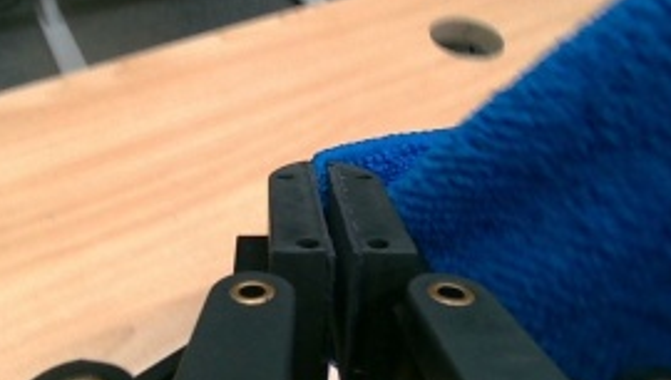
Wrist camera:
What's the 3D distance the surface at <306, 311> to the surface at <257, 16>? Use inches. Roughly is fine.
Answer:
about 63 in
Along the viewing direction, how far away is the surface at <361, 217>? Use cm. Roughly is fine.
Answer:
about 9 cm
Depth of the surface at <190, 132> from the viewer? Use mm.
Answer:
about 281 mm
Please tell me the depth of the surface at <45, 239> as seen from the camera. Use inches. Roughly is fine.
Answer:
about 9 in
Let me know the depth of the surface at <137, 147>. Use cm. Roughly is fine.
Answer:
about 27 cm
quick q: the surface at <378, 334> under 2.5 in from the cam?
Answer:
nope
